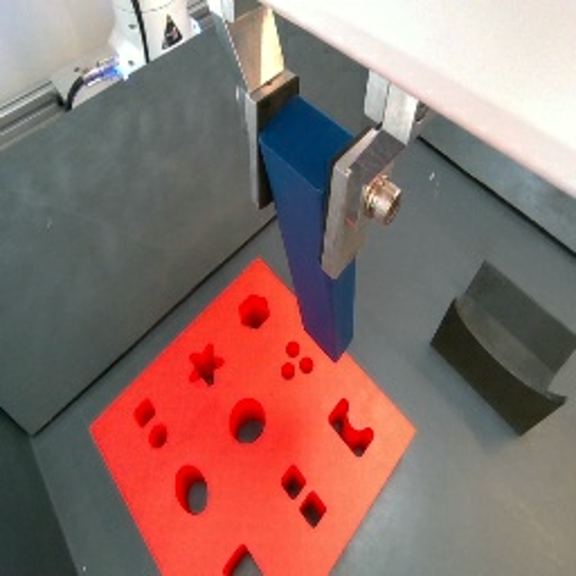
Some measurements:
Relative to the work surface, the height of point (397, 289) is 0.000 meters.
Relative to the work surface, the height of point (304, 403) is 0.048 meters.
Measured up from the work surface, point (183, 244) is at 0.041 meters.
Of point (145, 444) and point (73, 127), point (145, 444) is lower.
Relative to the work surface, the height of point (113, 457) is 0.049 meters.
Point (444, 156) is 0.000 meters above the work surface.
